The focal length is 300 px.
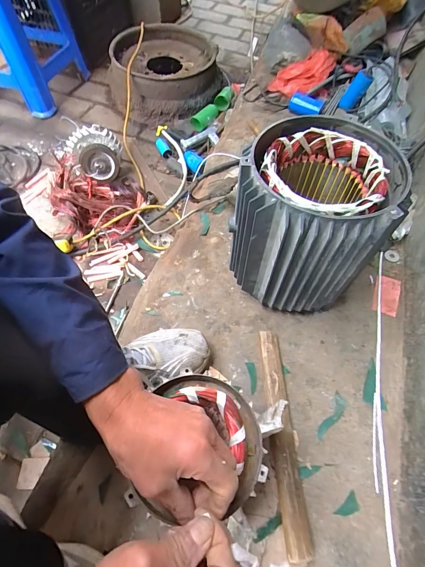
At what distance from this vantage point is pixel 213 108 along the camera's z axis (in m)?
1.193

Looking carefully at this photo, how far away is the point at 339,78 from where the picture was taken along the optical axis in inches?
38.76

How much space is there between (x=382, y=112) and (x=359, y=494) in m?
0.888

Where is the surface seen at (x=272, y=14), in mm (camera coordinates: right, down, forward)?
(314, -1414, 1595)

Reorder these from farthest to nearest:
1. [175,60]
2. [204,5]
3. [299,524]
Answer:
[204,5] → [175,60] → [299,524]

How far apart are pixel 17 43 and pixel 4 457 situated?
4.213 ft

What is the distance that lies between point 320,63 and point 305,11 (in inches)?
9.78

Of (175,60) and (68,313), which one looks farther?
(175,60)

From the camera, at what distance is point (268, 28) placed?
1606mm

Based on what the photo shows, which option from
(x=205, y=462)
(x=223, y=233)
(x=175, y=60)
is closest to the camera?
(x=205, y=462)

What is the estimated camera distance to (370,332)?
592mm

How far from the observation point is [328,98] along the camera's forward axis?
0.985 m

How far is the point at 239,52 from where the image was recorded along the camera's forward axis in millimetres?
1481

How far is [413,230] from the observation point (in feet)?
2.250

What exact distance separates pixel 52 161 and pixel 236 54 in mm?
1053

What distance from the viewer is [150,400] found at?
283 mm

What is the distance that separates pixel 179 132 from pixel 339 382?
106.0cm

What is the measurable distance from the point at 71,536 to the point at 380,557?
17.01 inches

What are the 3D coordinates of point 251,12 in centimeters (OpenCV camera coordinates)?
(20.7, -145.1, 162.2)

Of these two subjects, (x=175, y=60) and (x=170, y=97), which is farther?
(x=175, y=60)

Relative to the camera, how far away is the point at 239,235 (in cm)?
51.7

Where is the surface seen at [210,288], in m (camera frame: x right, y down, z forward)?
(-0.005, 0.010, 0.633)

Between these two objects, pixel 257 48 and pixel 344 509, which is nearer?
pixel 344 509
